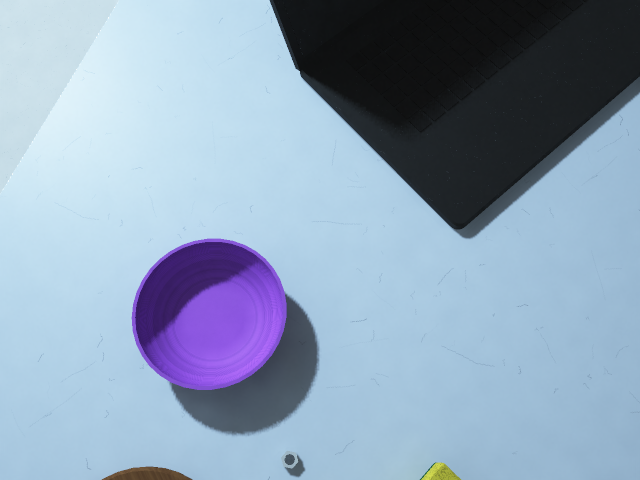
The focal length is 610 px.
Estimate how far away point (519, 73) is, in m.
0.627
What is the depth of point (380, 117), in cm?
60.8
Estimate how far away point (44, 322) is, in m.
0.548
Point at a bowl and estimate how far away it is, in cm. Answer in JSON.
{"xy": [209, 314], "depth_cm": 54.7}
